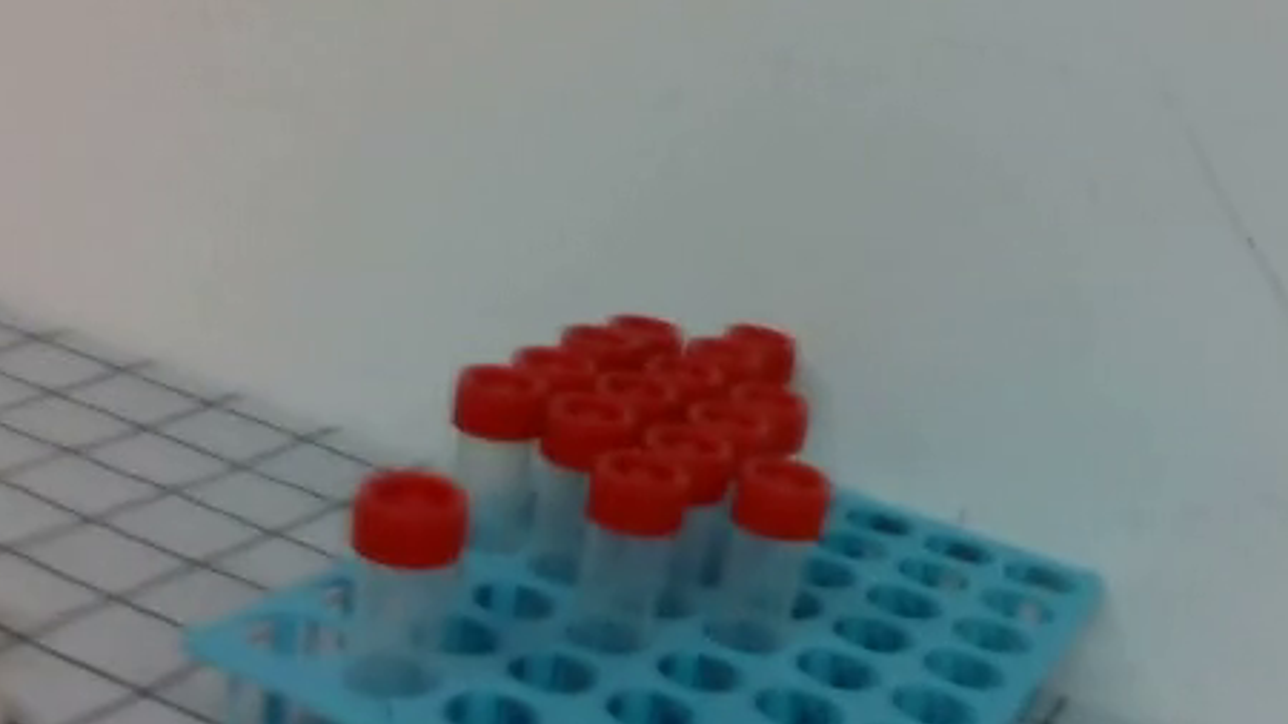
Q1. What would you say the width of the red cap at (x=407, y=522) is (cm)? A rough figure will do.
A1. about 3 cm

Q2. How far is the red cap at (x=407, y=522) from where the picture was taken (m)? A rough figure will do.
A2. about 0.45 m

